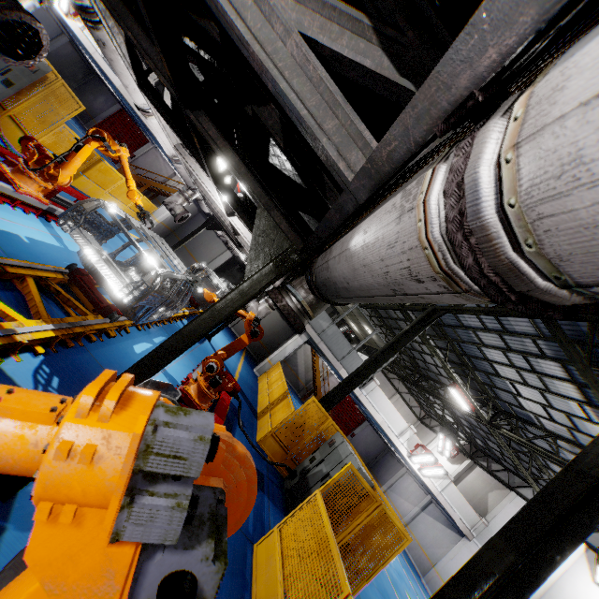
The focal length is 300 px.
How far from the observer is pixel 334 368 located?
1811 centimetres

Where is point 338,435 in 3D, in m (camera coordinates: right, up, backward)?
(1.19, -4.16, -9.15)

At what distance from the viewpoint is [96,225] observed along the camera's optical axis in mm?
5535

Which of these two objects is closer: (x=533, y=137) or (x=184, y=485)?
(x=533, y=137)

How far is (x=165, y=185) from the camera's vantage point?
27.5 m

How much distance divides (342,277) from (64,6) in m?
24.2

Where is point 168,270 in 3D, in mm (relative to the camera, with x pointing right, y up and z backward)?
(-2279, 495, -5191)

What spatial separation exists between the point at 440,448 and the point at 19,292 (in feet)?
97.7

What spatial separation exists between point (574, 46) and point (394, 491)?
31436 mm

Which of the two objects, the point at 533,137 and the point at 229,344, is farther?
the point at 229,344

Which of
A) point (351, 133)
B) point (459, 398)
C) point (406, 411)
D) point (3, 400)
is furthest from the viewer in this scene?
point (406, 411)

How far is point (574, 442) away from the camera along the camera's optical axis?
12.0m

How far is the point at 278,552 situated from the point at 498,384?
44.4 ft

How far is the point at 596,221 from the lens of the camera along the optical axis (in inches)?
16.7

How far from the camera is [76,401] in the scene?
604mm

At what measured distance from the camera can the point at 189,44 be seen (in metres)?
2.55

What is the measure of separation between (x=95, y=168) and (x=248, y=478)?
13619mm

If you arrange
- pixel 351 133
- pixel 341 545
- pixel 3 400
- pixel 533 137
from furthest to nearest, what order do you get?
1. pixel 341 545
2. pixel 351 133
3. pixel 3 400
4. pixel 533 137

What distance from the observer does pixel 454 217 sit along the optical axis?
2.21ft

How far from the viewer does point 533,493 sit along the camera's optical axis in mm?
18625

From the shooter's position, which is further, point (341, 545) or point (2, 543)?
point (341, 545)

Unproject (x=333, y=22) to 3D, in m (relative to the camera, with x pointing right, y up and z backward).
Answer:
(0.15, 1.20, -1.30)

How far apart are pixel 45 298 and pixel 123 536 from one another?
5.93m
